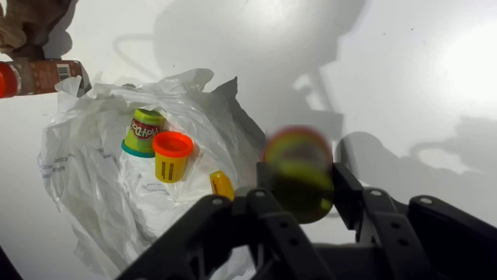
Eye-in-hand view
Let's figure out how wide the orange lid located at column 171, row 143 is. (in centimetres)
Roughly 5.2 centimetres.
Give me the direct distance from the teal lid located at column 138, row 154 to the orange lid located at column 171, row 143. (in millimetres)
Roughly 45 millimetres.
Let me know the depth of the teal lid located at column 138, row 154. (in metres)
Roughly 0.368 metres.
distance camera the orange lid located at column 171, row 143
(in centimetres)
Roughly 36.9 centimetres.
